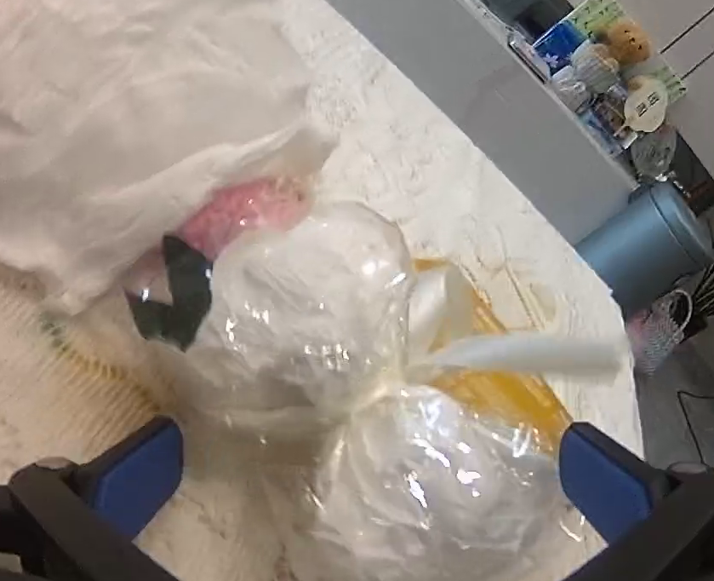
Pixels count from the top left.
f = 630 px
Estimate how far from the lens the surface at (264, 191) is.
That's 7.0 inches.
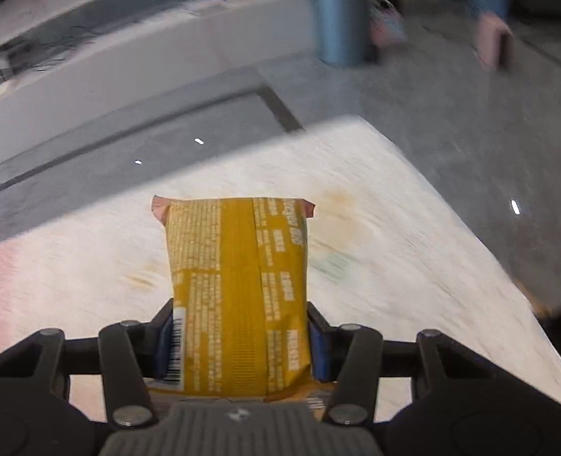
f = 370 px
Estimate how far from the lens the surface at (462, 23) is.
That's 64.9 inches.
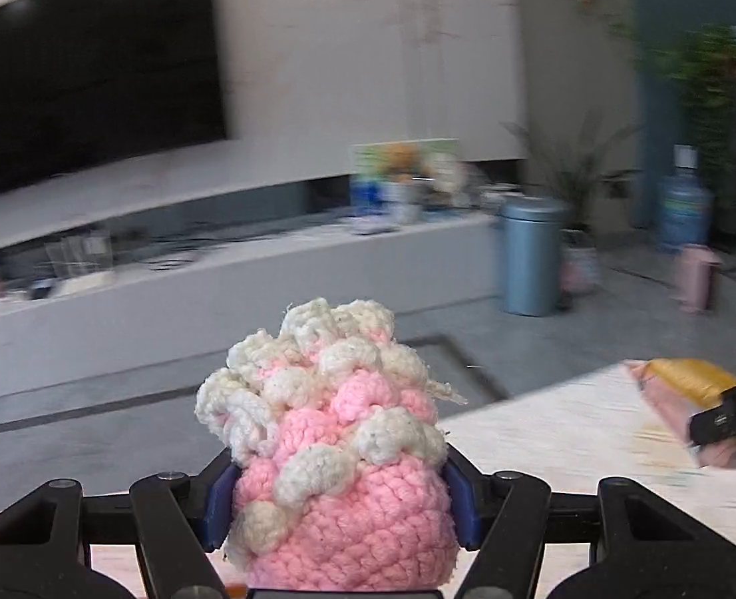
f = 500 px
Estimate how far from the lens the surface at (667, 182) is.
That's 83.8 inches.
